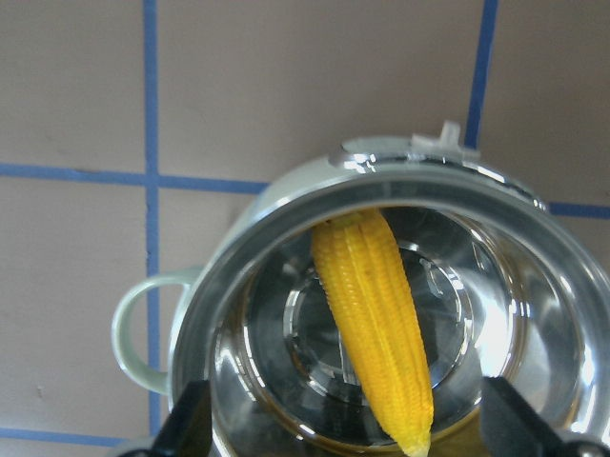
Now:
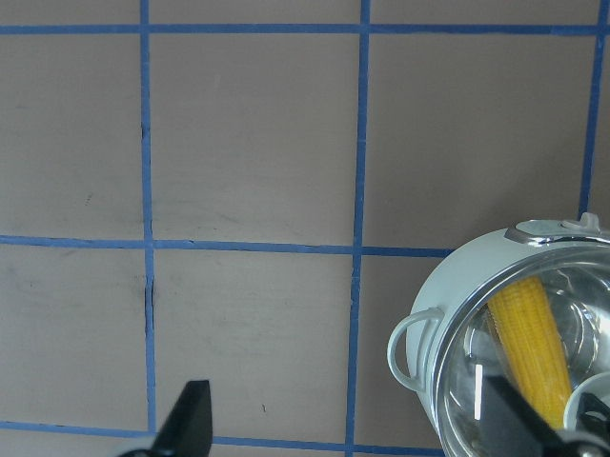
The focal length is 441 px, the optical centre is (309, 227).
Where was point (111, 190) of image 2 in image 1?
out of view
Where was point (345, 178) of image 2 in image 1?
[129, 71]
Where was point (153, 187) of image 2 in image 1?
out of view
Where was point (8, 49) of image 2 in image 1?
out of view
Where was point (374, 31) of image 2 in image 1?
out of view
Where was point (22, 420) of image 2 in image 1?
out of view
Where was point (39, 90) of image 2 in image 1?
out of view
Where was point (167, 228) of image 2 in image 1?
out of view
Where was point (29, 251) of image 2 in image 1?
out of view
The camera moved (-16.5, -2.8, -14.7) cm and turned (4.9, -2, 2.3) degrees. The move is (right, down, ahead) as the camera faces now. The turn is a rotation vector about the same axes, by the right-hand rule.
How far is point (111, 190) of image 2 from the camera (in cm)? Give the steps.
Match in image 1: out of view, so can't triangulate
Depth ≈ 50.4 cm
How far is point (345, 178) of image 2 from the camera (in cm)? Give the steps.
Match in image 1: (129, 71)
Lens distortion: small
With the camera's turn undone = (129, 71) rotated by (-4.9, 2, -2.3) degrees = (146, 121)
Disparity in x = 146 − 345 = -199 px
Pixels from centre = 146 − 309 = -163 px
Depth = (focal length × move right − pixels from centre × move ahead) ÷ disparity = (441 × (-16.5) − (-163) × (-14.7)) ÷ (-199) = (-7276.5 − 2396.1) ÷ (-199) = -9672.6 ÷ (-199) = 48.6 cm
